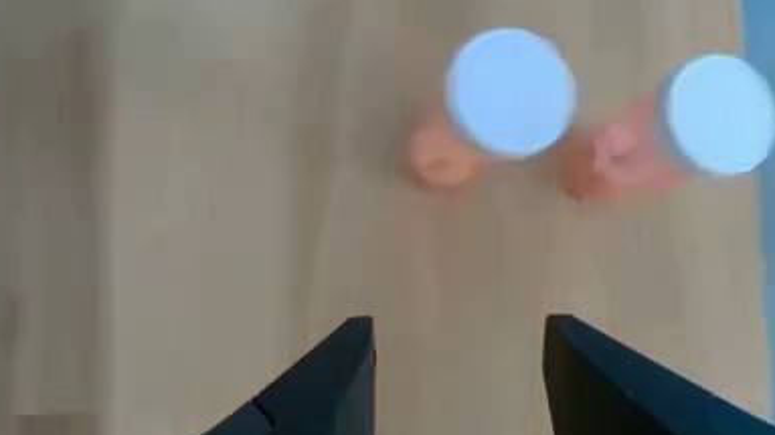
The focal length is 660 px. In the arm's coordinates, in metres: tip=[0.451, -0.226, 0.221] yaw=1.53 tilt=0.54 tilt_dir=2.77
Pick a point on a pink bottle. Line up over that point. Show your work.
Pink bottle: at (693, 130)
Where the gripper would land: (392, 335)
Gap right in the picture ≈ 0.052 m
Gap up in the picture ≈ 0.042 m
Picture right, in the arm's axes = (cos(yaw), sin(yaw)) = (cos(1.53), sin(1.53)) = (0.041, 0.999)
Picture up, in the arm's axes = (-sin(yaw), cos(yaw)) = (-0.999, 0.041)
Move = gap right × picture right + gap up × picture up = 0.052 × (0.041, 0.999) + 0.042 × (-0.999, 0.041) = (-0.040, 0.054) m
Target = tip + move = (0.451, -0.226) + (-0.040, 0.054) = (0.411, -0.172) m
Distance to move = √((-0.040)² + 0.054²) = 0.067 m
Lined up already (within 0.02 m)? 0.067 ≥ 0.02, so no
